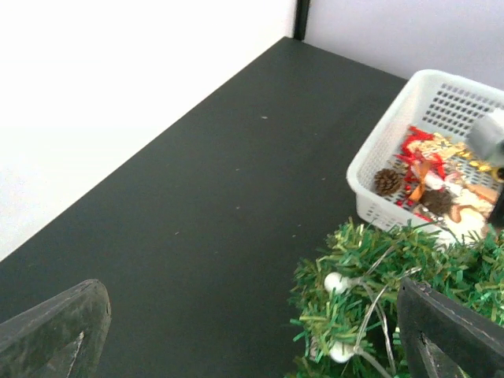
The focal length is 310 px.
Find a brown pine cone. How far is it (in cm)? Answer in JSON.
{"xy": [387, 181], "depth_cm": 50.1}
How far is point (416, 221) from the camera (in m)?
0.385
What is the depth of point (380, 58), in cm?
80.4
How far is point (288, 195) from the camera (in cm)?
53.0
